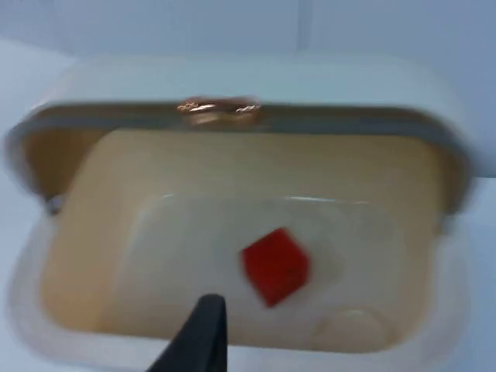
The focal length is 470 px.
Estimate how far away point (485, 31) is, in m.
0.449
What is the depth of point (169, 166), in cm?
52.8
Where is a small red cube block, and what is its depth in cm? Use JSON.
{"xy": [276, 263], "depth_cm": 46.7}
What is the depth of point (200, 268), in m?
0.511
